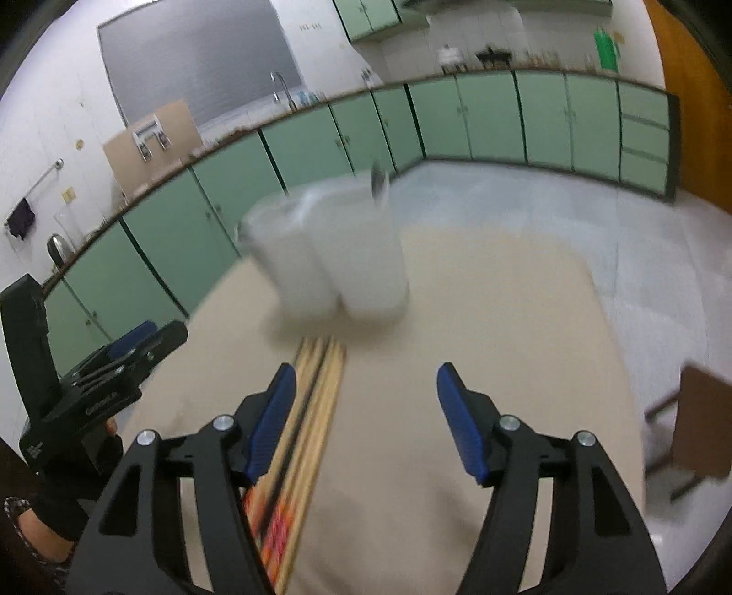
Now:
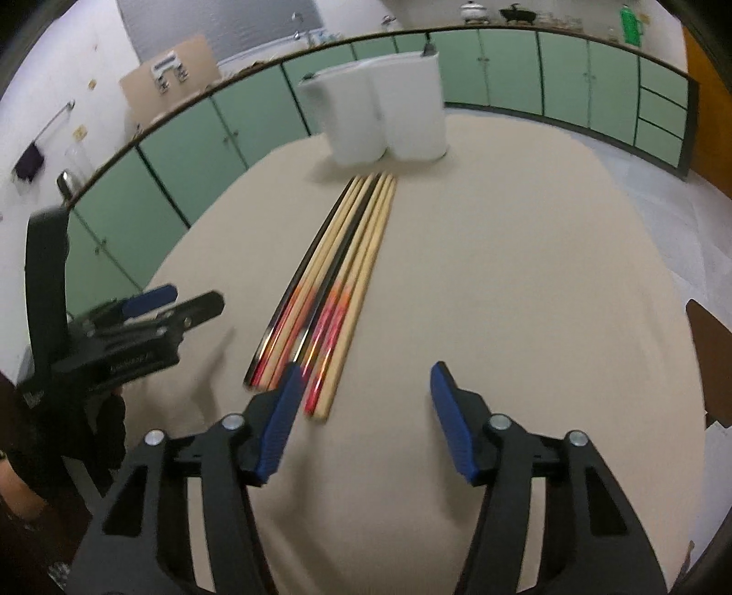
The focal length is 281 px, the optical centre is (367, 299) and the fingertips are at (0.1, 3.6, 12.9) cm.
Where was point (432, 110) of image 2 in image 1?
[383, 260]
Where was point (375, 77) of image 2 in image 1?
[314, 238]
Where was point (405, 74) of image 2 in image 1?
[348, 232]
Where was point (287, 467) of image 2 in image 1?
out of view
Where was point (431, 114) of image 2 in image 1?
[383, 264]
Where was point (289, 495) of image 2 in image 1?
out of view
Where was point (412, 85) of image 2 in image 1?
[357, 242]
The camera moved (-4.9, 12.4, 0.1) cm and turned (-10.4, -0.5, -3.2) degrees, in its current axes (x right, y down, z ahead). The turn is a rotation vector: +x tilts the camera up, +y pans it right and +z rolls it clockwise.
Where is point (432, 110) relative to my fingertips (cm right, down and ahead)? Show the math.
Match in image 1: (383, 260)
Lens distortion: too large to triangulate
Depth ≈ 23.7 cm
Right of the camera ≈ 6.7 cm
Down from the camera ≈ -19.6 cm
From the fingertips = (right, down, depth) - fingertips = (6.7, -19.6, 23.7) - (0.1, 3.6, 12.9) = (6.6, -23.2, 10.8) cm
Between the fingers? no
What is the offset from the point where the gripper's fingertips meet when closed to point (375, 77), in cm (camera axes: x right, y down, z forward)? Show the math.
Match in image 1: (314, 238)
Lens distortion: too large to triangulate
Depth ≈ 21.2 cm
Right of the camera ≈ 0.8 cm
Down from the camera ≈ -21.8 cm
From the fingertips = (right, down, depth) - fingertips = (0.8, -21.8, 21.2) - (0.1, 3.6, 12.9) = (0.7, -25.4, 8.3) cm
Between the fingers? no
